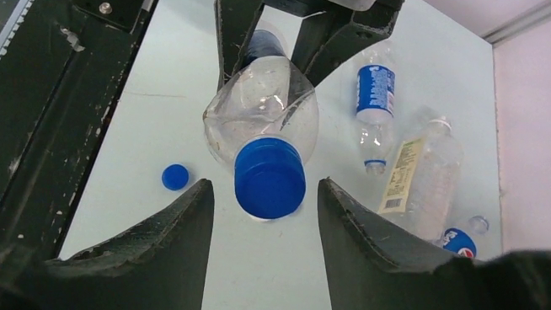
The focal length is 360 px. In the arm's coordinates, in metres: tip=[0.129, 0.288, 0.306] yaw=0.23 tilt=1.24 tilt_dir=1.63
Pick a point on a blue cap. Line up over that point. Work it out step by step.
Blue cap: at (269, 172)
Going straight down, the gripper lands at: (264, 186)
Error right in the image ≈ -0.001 m
Error up in the image ≈ 0.004 m
Image right, in the arm's axes = (cos(yaw), sin(yaw)) = (cos(0.23), sin(0.23)) = (0.974, 0.228)
Image up, in the arm's axes = (-sin(yaw), cos(yaw)) = (-0.228, 0.974)
Move = error right · image right + error up · image up = -0.001 · (0.974, 0.228) + 0.004 · (-0.228, 0.974) = (-0.002, 0.004) m
Goal = tip + move = (0.129, 0.288) + (-0.002, 0.004) = (0.127, 0.292) m
Distance to move = √((-0.002)² + 0.004²) = 0.004 m
Lined up before the move (within 0.02 m)? 0.004 < 0.02, so yes
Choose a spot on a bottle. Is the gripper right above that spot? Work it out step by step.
Bottle: at (261, 114)
Going straight down, the gripper lands at: (264, 186)
Error right in the image ≈ 0.008 m
Error up in the image ≈ 0.040 m
Image right, in the arm's axes = (cos(yaw), sin(yaw)) = (cos(0.23), sin(0.23)) = (0.974, 0.228)
Image up, in the arm's axes = (-sin(yaw), cos(yaw)) = (-0.228, 0.974)
Move = error right · image right + error up · image up = 0.008 · (0.974, 0.228) + 0.040 · (-0.228, 0.974) = (-0.001, 0.041) m
Goal = tip + move = (0.129, 0.288) + (-0.001, 0.041) = (0.128, 0.329) m
Distance to move = √((-0.001)² + 0.041²) = 0.041 m
Lined up (within 0.02 m)? 0.041 ≥ 0.02, so no
